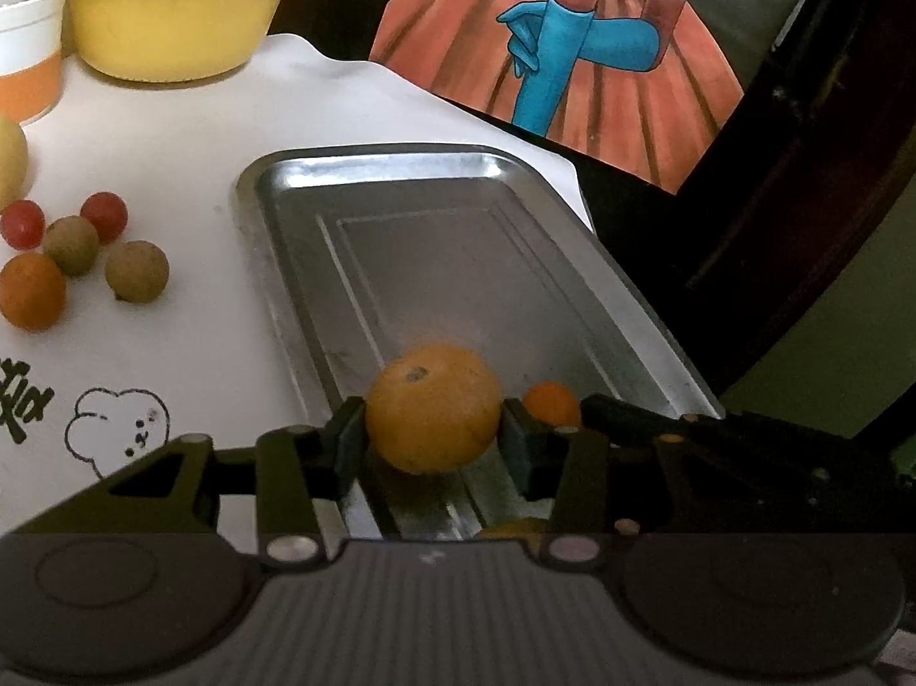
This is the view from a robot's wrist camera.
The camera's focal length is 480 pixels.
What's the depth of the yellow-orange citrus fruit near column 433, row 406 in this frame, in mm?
130 mm
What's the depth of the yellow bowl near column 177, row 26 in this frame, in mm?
248 mm
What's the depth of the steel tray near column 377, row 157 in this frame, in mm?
287 mm
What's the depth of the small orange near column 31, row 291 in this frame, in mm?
135 mm
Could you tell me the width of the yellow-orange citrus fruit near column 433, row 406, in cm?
4.0 cm
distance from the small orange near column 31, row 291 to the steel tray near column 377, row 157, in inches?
8.3 in
